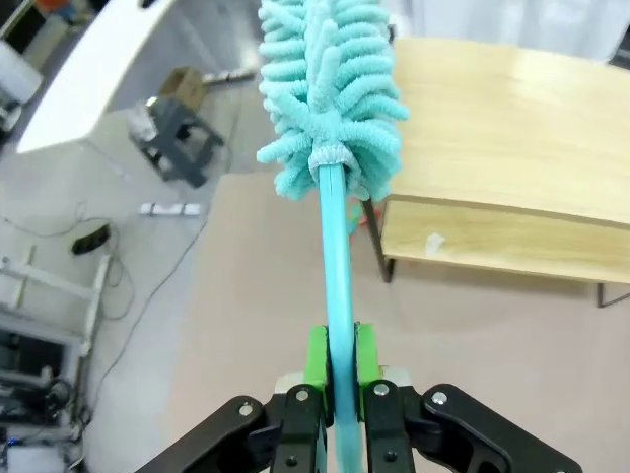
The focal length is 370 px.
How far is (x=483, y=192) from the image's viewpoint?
0.941 ft

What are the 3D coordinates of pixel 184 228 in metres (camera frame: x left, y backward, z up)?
(0.701, -1.895, 0.042)

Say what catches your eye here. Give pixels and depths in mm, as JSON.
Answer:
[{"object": "fluffy teal microfibre duster", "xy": [332, 82], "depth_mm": 132}]

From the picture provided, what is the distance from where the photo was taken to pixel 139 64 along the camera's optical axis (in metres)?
2.637

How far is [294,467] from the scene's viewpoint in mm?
80

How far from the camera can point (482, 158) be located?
0.297 m

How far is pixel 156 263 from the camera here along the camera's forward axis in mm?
1857

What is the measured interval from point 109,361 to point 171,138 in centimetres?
123.5

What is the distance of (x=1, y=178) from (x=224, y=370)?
3965 millimetres

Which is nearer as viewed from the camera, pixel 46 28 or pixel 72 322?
pixel 72 322

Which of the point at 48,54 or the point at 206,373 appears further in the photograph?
the point at 48,54

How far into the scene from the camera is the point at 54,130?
3.755ft

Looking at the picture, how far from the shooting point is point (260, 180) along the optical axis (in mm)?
767

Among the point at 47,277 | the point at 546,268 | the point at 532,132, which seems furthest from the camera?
the point at 47,277

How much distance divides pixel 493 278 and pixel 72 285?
1.982 m

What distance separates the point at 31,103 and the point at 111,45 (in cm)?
320.2

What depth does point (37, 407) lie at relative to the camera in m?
1.362

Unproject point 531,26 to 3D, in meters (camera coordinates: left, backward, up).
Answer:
(-0.328, -0.428, 0.321)
